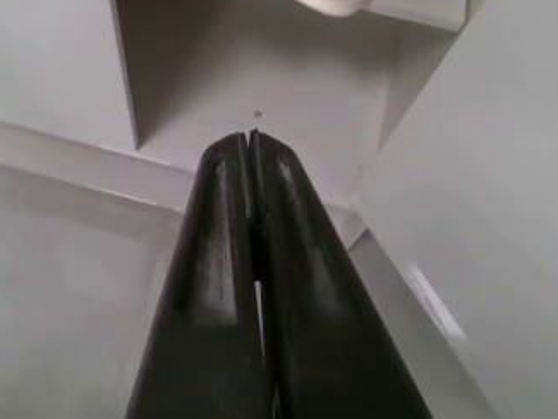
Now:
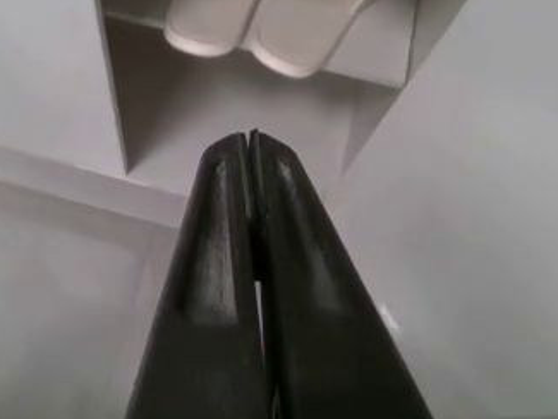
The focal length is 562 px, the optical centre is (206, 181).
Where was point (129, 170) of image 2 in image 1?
[140, 146]
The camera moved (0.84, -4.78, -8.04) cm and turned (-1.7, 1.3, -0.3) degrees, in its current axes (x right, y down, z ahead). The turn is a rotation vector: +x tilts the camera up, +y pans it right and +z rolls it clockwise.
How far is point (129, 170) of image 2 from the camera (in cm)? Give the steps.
Match in image 1: (140, 146)
Lens distortion: small
Without the rotation = (140, 146) rotated by (1.7, -1.3, 0.3) degrees = (127, 129)
Shift in y = 129 - 170 = -41 px
Pixels from centre = 129 - 181 = -52 px
Depth = (focal length × move down - pixels from centre × move ahead) / shift = (562 × (-4.78) - (-52) × (-8.04)) / (-41) = (-2686.36 - 418.08) / (-41) = -3104.44 / (-41) = 75.7 cm
